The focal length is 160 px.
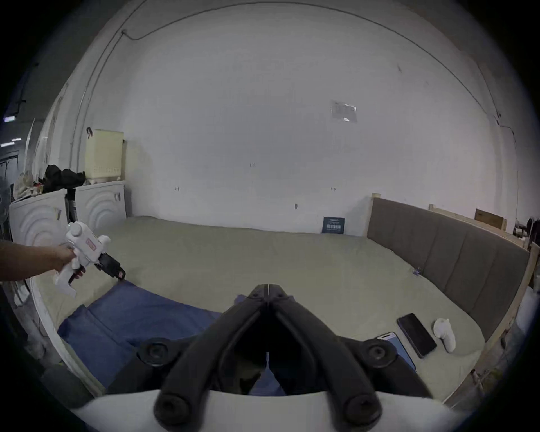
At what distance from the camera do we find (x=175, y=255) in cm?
63.6

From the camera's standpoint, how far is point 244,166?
1123 millimetres

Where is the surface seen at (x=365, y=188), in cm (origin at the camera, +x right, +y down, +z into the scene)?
(76.1, -22.3, 111.6)

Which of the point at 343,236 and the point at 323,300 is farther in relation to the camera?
the point at 343,236

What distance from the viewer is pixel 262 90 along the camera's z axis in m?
0.983

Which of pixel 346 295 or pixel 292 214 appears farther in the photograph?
pixel 292 214

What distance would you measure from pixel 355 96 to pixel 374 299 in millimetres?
1426

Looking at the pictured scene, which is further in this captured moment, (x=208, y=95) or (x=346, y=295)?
(x=208, y=95)

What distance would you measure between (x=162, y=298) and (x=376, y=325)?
2.061 ft

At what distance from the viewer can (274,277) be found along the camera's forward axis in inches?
22.54

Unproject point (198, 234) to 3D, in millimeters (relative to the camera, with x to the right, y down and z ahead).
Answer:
(-454, 114, 952)

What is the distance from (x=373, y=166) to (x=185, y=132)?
61.03 inches

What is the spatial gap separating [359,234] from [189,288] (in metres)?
1.255

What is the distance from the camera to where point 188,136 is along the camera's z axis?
107.9 cm

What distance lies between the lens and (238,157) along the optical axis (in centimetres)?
111.1

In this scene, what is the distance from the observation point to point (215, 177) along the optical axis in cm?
114.6

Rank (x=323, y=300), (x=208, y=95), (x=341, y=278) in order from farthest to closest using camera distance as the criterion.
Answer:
(x=208, y=95) > (x=341, y=278) > (x=323, y=300)

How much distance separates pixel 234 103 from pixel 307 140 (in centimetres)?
62.7

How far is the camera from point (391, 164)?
3.469 feet

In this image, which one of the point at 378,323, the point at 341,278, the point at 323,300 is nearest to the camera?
the point at 378,323

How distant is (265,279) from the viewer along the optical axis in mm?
549

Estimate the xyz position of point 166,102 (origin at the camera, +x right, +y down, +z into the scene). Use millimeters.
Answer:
(-933, -1031, 999)

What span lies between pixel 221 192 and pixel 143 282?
0.866 m
